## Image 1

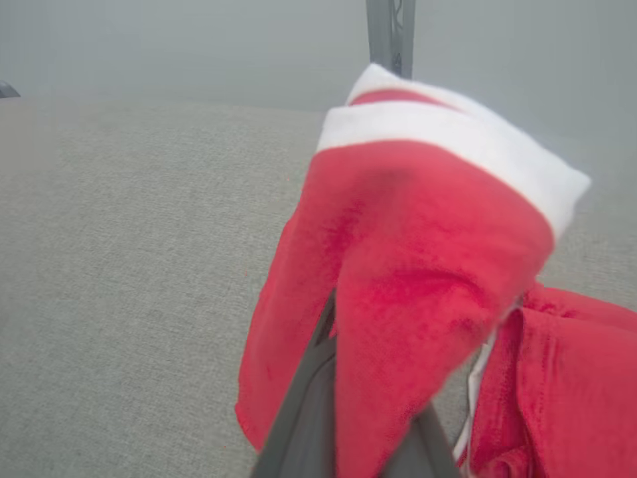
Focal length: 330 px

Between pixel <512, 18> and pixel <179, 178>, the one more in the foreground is pixel <179, 178>.
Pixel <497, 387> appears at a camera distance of 16.8 centimeters.
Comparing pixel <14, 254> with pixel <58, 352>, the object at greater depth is pixel <14, 254>.
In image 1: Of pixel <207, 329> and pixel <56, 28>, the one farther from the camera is pixel <56, 28>.
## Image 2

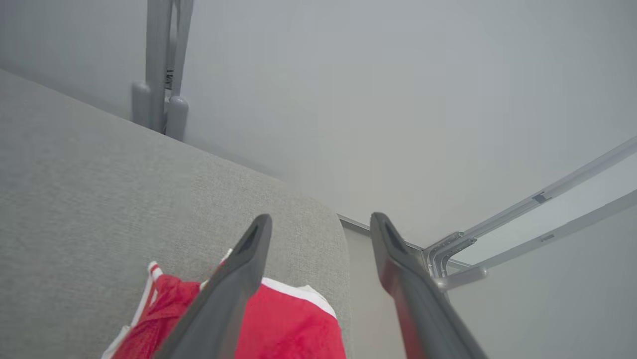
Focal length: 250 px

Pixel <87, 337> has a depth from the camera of 16.7 centimeters.
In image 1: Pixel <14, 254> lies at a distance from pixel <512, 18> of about 63.0 centimeters.
